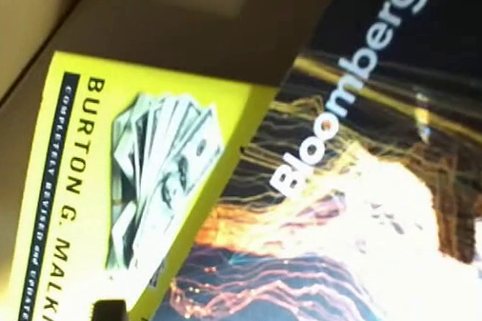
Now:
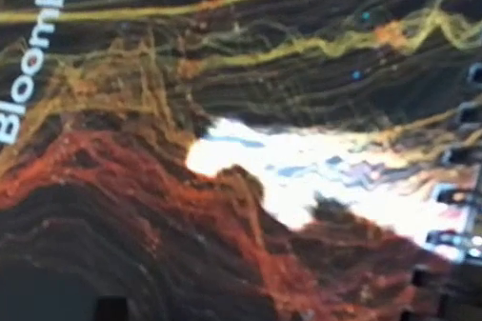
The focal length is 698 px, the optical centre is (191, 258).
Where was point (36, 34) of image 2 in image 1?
[334, 99]
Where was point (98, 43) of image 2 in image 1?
[398, 138]
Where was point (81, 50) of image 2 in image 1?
[379, 138]
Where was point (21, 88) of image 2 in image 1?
[311, 148]
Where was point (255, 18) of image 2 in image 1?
out of view
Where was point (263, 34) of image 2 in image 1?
out of view
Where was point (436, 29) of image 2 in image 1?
out of view
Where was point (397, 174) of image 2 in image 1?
out of view
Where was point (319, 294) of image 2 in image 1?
out of view
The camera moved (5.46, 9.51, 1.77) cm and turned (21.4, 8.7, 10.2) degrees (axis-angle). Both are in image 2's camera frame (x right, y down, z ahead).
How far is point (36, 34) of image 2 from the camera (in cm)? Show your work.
Same point in image 1: (334, 99)
Lens distortion: small
With the camera's turn undone = (334, 99) rotated by (-21.4, -8.7, -10.2) degrees = (218, 350)
Parallax in y = 350 - 34 = 316 px
Pixels from centre = 350 - 258 = 92 px
Depth = (focal length * move down - pixels from centre * move ahead) / parallax = (698 * 9.51 - 92 * 1.77) / 316 = (6637.98 - 162.84) / 316 = 6475.14 / 316 = 20.5 cm
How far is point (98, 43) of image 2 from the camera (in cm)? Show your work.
Same point in image 1: (398, 138)
Lens distortion: small
With the camera's turn undone = (398, 138) rotated by (-21.4, -8.7, -10.2) degrees = (286, 376)
Parallax in y = 376 - 43 = 333 px
Pixels from centre = 376 - 258 = 118 px
Depth = (focal length * move down - pixels from centre * move ahead) / parallax = (698 * 9.51 - 118 * 1.77) / 333 = (6637.98 - 208.86) / 333 = 6429.12 / 333 = 19.3 cm
